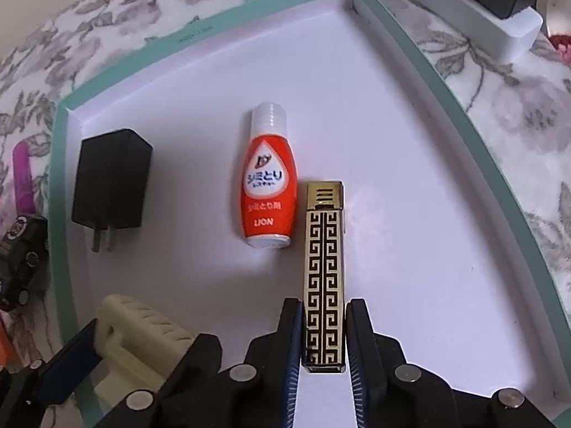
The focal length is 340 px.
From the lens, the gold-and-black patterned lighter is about 14 cm away.
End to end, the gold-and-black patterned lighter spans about 8 cm.
